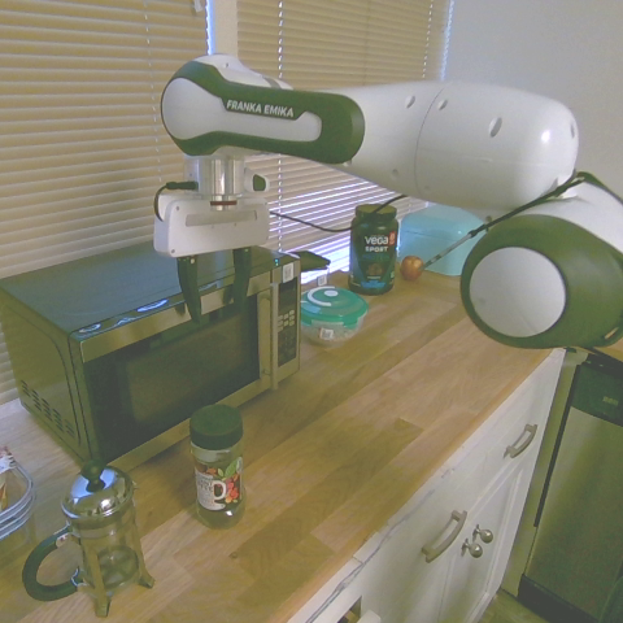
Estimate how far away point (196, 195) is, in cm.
70.4
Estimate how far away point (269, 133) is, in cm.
51.0
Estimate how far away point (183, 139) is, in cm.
57.3
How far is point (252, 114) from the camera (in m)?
0.52
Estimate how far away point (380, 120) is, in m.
0.46
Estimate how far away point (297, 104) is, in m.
0.48
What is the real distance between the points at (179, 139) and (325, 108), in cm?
18.3
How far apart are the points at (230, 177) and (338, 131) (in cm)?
25.2
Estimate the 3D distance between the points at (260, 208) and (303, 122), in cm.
30.0
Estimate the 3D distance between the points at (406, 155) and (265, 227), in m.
0.36
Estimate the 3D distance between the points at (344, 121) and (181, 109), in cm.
19.1
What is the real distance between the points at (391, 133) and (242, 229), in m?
0.34
